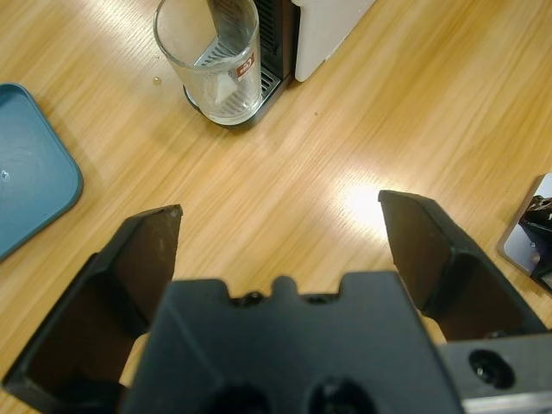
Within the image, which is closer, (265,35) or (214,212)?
(265,35)

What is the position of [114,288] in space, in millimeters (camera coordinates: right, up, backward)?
(-50, -19, -77)

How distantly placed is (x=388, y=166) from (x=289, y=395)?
0.919 ft

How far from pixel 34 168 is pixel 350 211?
34.1 centimetres

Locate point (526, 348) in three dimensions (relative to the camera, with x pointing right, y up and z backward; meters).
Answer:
(0.048, -0.024, -0.048)

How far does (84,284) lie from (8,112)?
1.162 ft

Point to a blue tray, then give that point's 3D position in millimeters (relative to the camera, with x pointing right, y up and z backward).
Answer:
(27, 172), at (-272, 54, -267)

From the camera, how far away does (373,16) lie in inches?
11.71

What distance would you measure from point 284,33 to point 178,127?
14.5cm

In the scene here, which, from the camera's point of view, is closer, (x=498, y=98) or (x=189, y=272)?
(x=189, y=272)

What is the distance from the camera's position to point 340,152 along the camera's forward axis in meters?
0.280

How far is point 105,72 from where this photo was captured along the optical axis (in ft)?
0.929

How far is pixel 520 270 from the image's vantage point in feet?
0.876

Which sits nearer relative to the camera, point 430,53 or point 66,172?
point 66,172

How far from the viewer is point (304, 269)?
0.873 ft

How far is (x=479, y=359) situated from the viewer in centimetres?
4.9

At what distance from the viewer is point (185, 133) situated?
0.913 feet

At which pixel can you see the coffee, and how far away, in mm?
(227, 101), 216 mm

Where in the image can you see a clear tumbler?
(216, 59)

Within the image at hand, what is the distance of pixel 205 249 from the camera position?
26.6 centimetres
